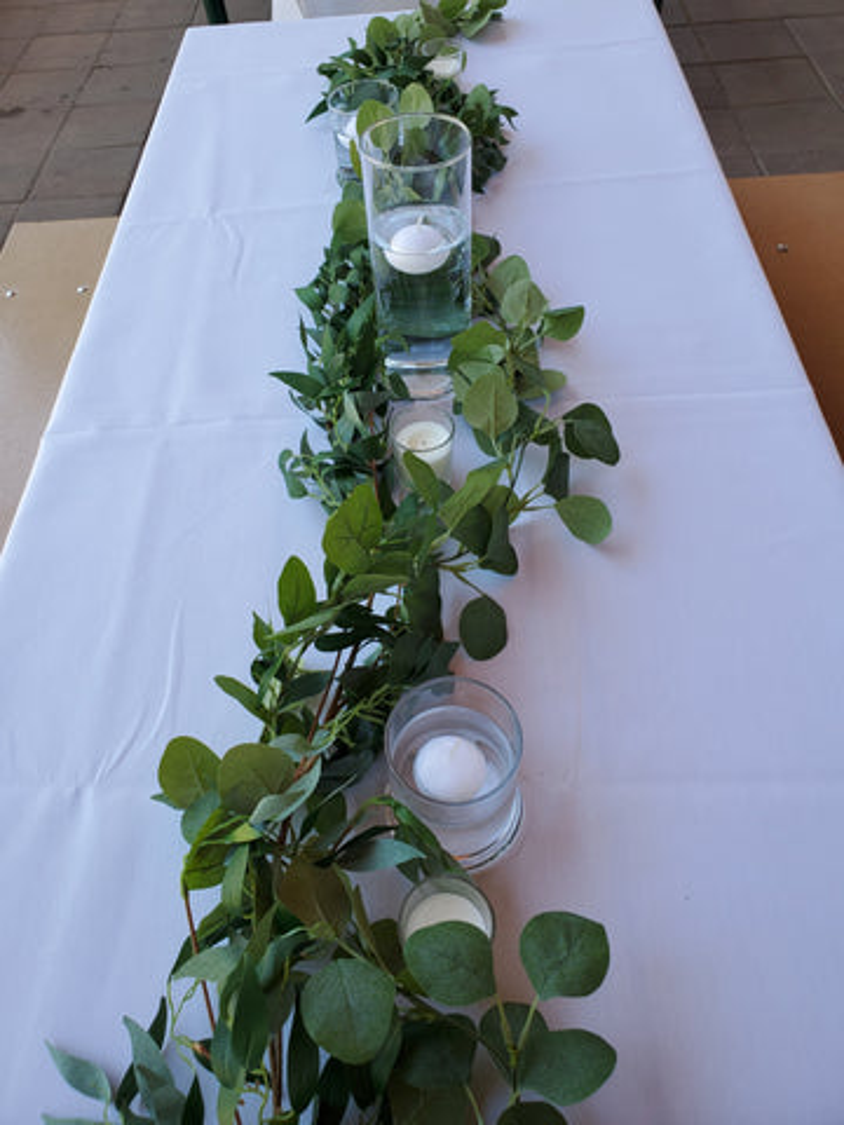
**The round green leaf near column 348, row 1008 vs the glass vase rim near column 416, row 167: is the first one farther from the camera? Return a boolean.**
False

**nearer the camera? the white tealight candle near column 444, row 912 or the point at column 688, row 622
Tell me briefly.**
Pretty sure it's the white tealight candle near column 444, row 912.

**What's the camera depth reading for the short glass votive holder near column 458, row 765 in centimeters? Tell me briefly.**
Roughly 95.0 centimeters from the viewpoint.

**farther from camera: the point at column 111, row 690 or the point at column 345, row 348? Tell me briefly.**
The point at column 345, row 348 is the more distant one.

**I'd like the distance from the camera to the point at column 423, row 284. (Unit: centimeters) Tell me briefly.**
Somewhere near 128.2 centimeters.

